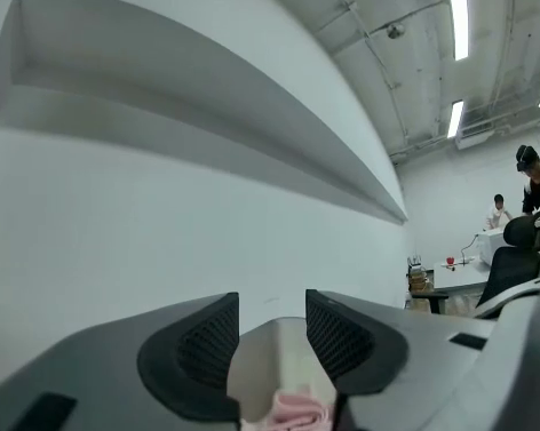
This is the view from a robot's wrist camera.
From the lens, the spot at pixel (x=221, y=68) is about 24.4 cm away.
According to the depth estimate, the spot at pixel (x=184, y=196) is 28.4 cm from the camera.
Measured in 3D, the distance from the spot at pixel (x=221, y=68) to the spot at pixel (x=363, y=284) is 101.5 cm.
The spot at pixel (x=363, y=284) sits 80.7 cm from the camera.
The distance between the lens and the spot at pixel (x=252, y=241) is 36.8 cm.
